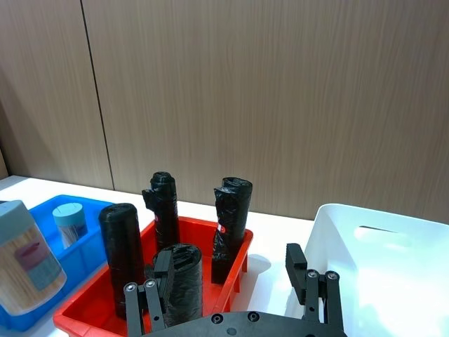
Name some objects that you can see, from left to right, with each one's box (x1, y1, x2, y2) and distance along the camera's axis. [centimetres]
- blue plastic bin: [0, 195, 112, 331], 42.9 cm
- toothpick container: [0, 201, 67, 315], 21.3 cm
- red plastic bin: [53, 217, 253, 337], 34.5 cm
- toothpick container: [53, 203, 88, 248], 47.9 cm
- black plastic bag roll: [99, 204, 145, 319], 32.6 cm
- black plastic bag roll: [142, 172, 180, 251], 43.3 cm
- black plastic bag roll: [163, 244, 203, 326], 25.2 cm
- black plastic bag roll: [211, 177, 253, 284], 39.8 cm
- white plastic bin: [304, 204, 449, 337], 42.9 cm

